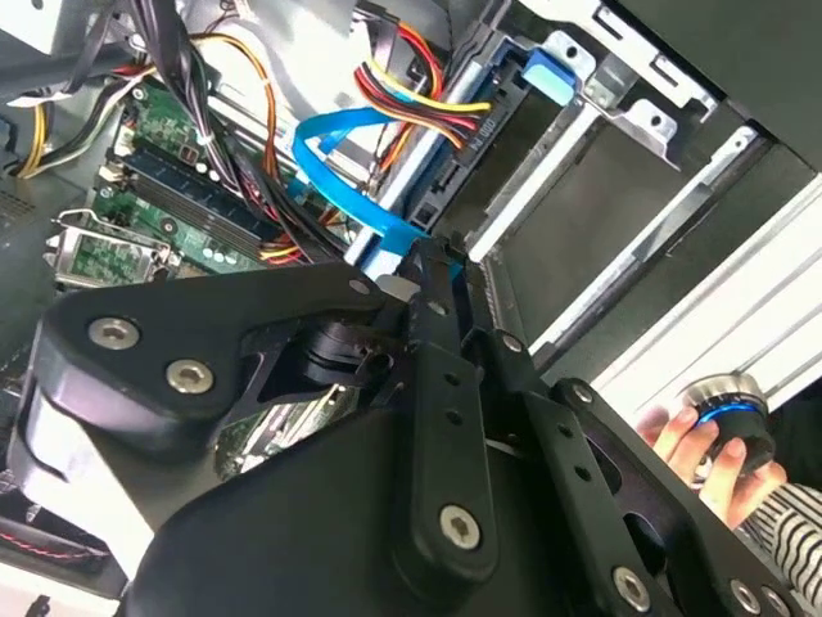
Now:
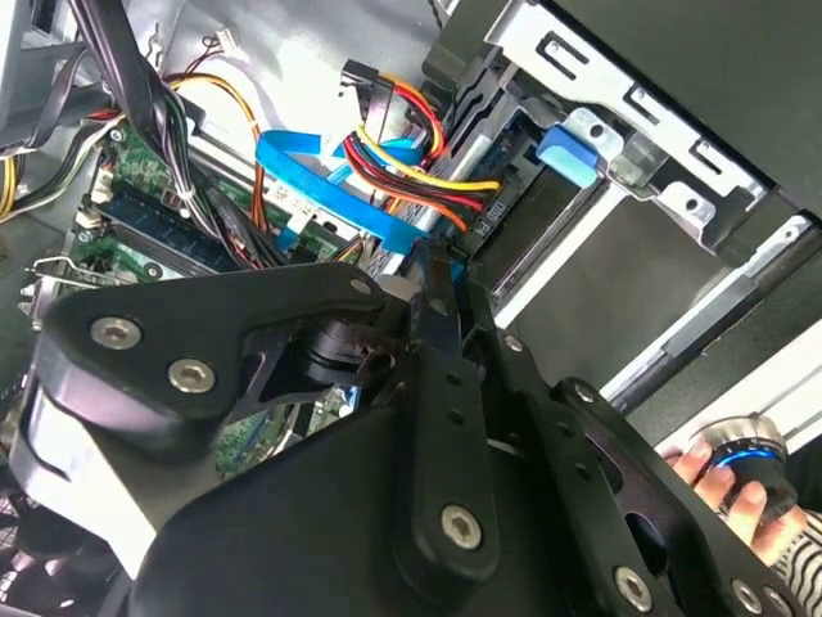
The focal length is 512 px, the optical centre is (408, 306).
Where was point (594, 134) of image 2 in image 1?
[569, 55]
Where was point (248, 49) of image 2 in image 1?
[261, 13]
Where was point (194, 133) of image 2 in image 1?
[210, 92]
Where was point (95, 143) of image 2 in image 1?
[119, 101]
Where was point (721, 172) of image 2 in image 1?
[677, 85]
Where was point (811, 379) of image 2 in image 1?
[789, 337]
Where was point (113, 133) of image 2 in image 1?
[135, 91]
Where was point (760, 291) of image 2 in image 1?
[716, 195]
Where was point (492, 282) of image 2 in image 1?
[483, 201]
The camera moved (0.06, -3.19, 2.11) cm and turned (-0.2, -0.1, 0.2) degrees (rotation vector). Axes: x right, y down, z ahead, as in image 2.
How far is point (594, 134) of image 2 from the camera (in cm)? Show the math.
Same point in image 1: (569, 55)
Lens distortion: small
Corrected for the turn = (569, 55) rotated by (0.2, 0.1, -0.2) degrees = (569, 52)
Parallax in y = 52 - 134 = -82 px
Pixels from centre = 52 - 306 = -254 px
Depth = (focal length * move down - pixels from centre * move ahead) / parallax = (512 * (-3.19) - (-254) * 2.11) / (-82) = (-1633.28 - (-535.94)) / (-82) = -1097.34 / (-82) = 13.4 cm
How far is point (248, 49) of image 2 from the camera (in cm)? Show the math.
Same point in image 1: (261, 13)
Lens distortion: small
Corrected for the turn = (261, 13) rotated by (0.2, 0.1, -0.2) degrees = (261, 11)
Parallax in y = 11 - 49 = -38 px
Pixels from centre = 11 - 306 = -295 px
Depth = (focal length * move down - pixels from centre * move ahead) / parallax = (512 * (-3.19) - (-295) * 2.11) / (-38) = (-1633.28 - (-622.45)) / (-38) = -1010.83 / (-38) = 26.6 cm
